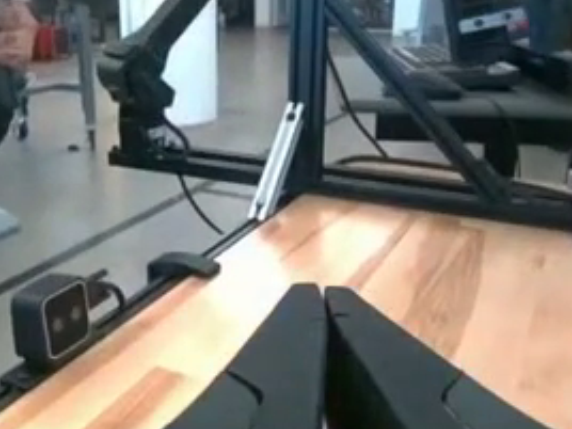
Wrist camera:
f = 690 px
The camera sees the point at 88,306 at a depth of 49 centimeters.
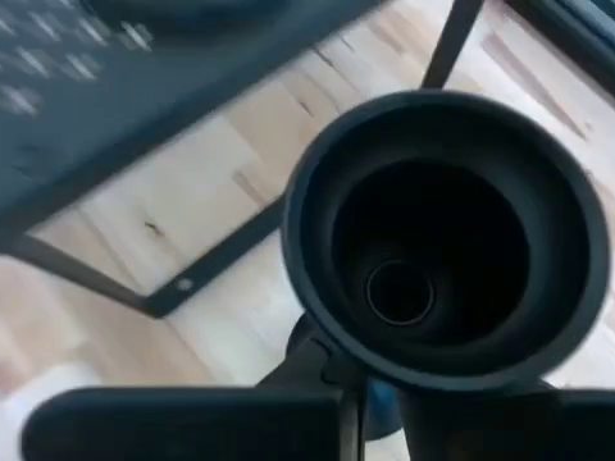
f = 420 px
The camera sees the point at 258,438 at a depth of 4 centimeters.
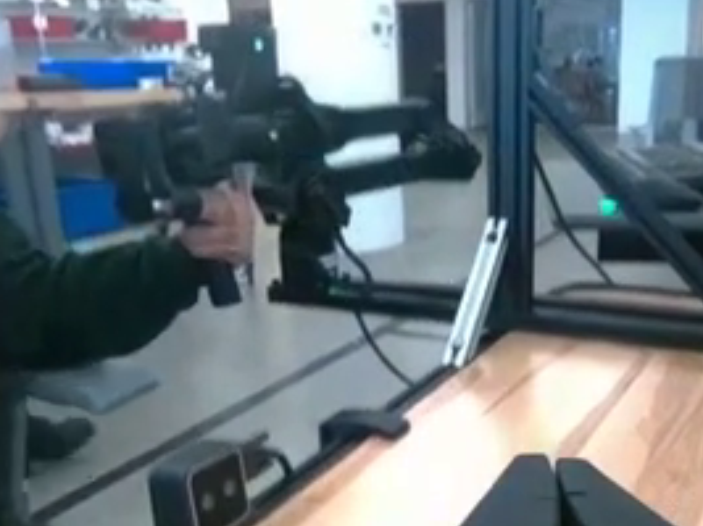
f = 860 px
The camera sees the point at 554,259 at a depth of 86 centimeters.
